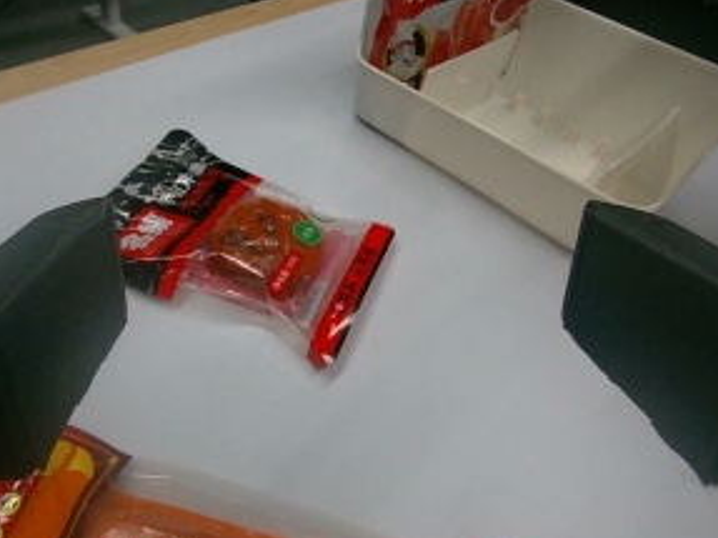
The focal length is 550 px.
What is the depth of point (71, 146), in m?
0.354
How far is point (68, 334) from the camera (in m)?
0.077
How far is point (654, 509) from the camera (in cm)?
23.8
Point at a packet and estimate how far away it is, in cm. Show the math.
Location: (223, 236)
Edge pixels: (116, 189), (360, 303)
Span in the image = sqrt((360 - 116)**2 + (303 - 189)**2) = 269 px
Physical span ~ 15.4 cm
Distance from the camera = focal length * physical span / span in the image = 550 * 15.4 / 269 = 31.5 cm
